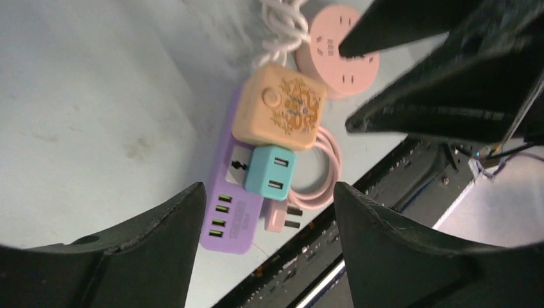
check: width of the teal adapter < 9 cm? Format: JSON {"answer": true}
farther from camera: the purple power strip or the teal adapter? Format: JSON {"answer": "purple power strip"}
